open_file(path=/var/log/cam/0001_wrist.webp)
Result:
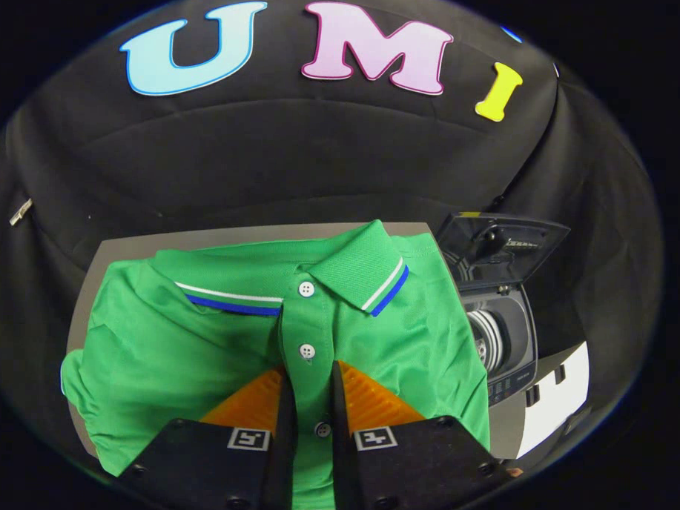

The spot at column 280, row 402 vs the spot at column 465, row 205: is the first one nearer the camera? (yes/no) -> yes
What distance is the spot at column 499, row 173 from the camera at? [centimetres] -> about 77.9 cm
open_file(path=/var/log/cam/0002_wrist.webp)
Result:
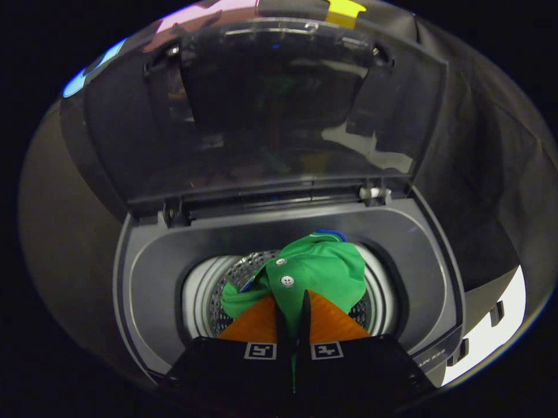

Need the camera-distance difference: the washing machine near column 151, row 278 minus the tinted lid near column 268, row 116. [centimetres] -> about 3.8 cm
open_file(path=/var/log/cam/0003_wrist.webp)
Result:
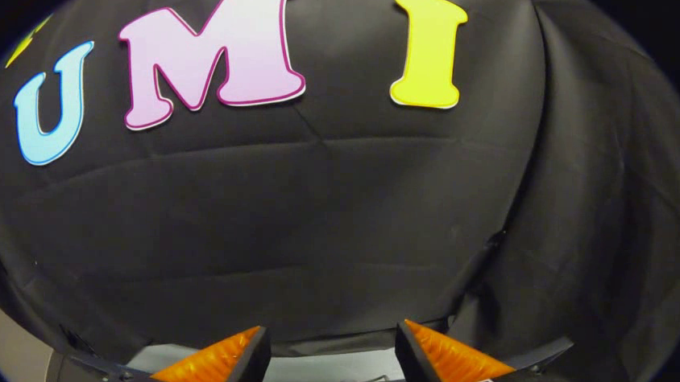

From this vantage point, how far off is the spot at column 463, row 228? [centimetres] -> about 64.6 cm
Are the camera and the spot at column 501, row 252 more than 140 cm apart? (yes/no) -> no
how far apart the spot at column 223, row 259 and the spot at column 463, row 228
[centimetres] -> about 61.9 cm
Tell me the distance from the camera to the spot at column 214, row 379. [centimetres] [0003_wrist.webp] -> about 7.1 cm
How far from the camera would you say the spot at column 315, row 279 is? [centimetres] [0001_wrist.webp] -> about 16.1 cm
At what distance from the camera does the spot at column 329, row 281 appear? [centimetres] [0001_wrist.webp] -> about 16.0 cm
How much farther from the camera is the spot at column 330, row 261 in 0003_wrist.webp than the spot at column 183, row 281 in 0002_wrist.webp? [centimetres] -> 38.1 cm
